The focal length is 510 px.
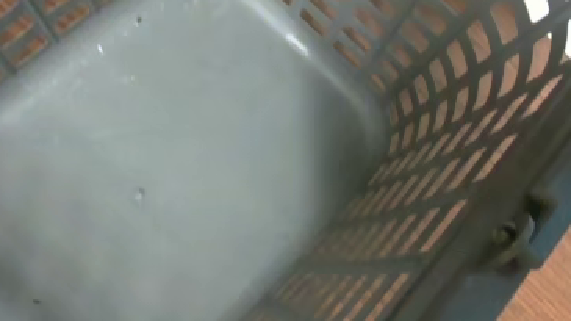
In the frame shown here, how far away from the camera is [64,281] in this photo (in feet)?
1.139

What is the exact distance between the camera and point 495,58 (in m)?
0.276

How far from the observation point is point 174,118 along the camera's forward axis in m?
0.390

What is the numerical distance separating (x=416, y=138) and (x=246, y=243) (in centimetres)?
14.5

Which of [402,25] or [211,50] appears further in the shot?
[211,50]

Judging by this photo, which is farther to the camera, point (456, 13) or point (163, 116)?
point (163, 116)

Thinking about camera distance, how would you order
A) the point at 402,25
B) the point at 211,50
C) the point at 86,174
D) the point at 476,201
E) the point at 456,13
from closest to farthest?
the point at 476,201, the point at 456,13, the point at 402,25, the point at 86,174, the point at 211,50

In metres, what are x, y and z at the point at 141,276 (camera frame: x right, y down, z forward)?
(-0.097, 0.079, 0.356)

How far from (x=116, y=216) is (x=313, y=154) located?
0.150m

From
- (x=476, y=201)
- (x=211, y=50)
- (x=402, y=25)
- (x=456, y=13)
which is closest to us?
(x=476, y=201)

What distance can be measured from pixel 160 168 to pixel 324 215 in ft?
0.411

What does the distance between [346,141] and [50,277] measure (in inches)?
9.08

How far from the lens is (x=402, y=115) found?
39.5 cm

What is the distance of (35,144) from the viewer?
36.7 cm

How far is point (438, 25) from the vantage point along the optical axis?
0.314 m

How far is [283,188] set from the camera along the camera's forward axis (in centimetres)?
39.1

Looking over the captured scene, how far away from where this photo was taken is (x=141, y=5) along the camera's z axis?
0.408 m

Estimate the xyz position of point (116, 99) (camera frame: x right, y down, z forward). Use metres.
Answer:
(-0.121, -0.044, 0.386)

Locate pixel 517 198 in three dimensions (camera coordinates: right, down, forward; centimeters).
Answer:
(6.4, 1.0, 13.5)

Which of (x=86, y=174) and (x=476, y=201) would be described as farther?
(x=86, y=174)

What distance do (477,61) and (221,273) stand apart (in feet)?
0.735

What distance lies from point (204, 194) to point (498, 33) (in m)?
0.227

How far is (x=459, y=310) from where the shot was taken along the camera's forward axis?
0.123 metres
